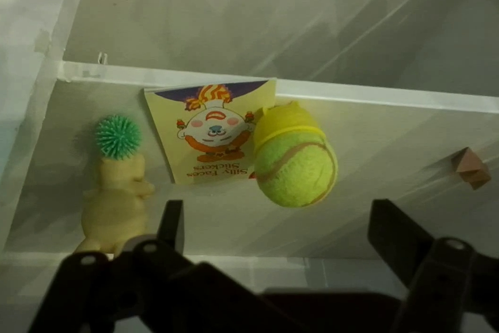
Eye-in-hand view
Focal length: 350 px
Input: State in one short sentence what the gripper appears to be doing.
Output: The open gripper appears to be reaching toward small items on a shelf, perhaps to pick one up.
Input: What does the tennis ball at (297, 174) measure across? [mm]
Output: 61
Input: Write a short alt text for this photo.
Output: Wrist-camera view of an open black gripper facing a pale shelf holding a few small toys and a sticker booklet.
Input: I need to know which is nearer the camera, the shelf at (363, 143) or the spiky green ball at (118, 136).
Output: spiky green ball
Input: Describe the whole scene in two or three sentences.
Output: A black two-fingered gripper is open in front of a pale shelf in dim light. On the shelf are a cream-coloured figure with a spiky green ball at its end, a Silly Faces Stickers booklet, a tennis ball against a yellow cup-like object, and a small brown angular object off to the right. The booklet's printing appears upside down.
